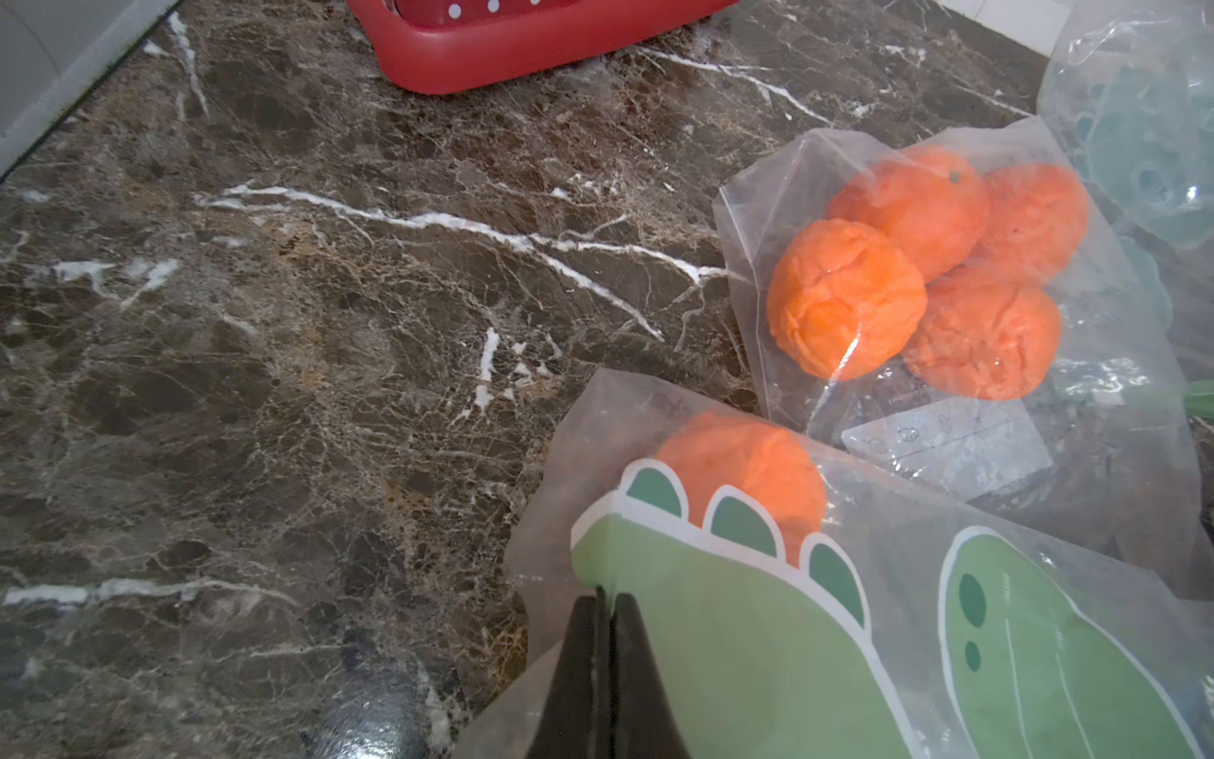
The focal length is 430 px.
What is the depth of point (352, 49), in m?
0.25
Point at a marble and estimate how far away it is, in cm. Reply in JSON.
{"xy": [326, 277], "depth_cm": 20.5}
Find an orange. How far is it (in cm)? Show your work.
Pixel: (845, 296)
Edges: (788, 249), (897, 352)
Span in pixels = √((897 − 788)² + (352 − 249)²) = 150 px
Real span ≈ 6.7 cm
Depth = focal length × real span / span in pixels = 430 × 6.7 / 150 = 19.2 cm
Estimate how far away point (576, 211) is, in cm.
24.5
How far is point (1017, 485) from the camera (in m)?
0.24
